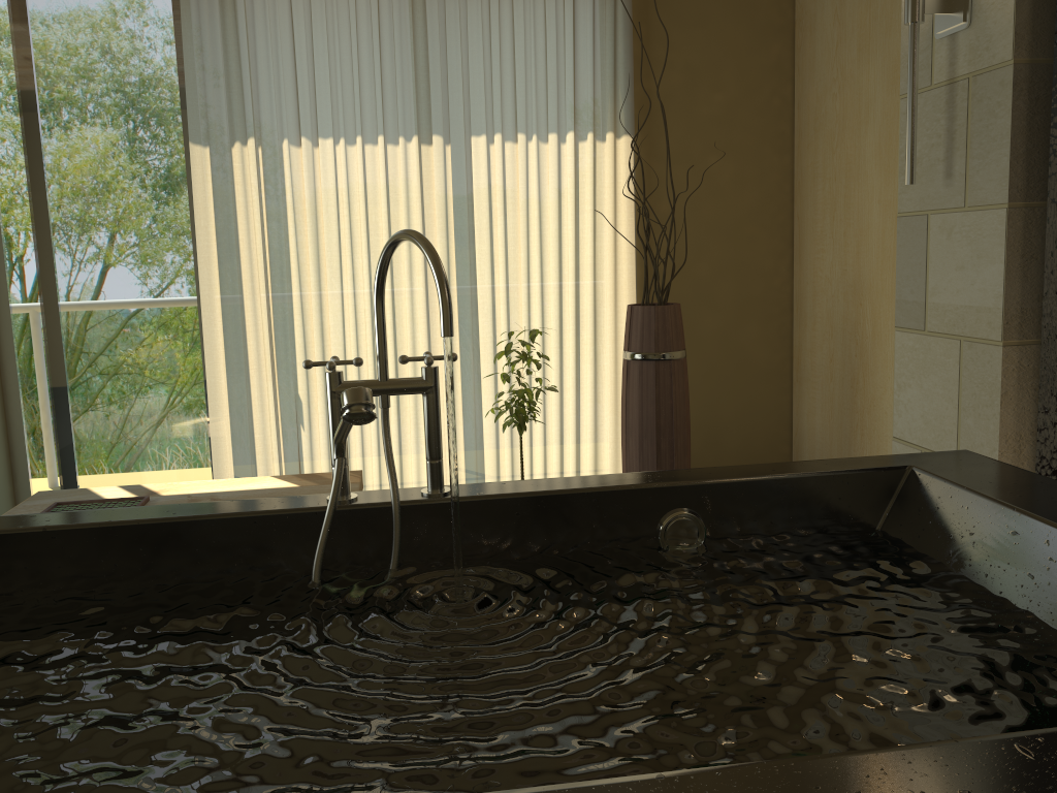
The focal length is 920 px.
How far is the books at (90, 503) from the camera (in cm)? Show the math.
Opposite edges: (47, 508), (148, 500)
True size: about 32.3 cm
Size in pixels = sqrt((148 - 47)^2 + (508 - 500)^2) = 101 px
Depth = focal length * true size / size in pixels = 920 * 32.3 / 101 = 294.2 cm
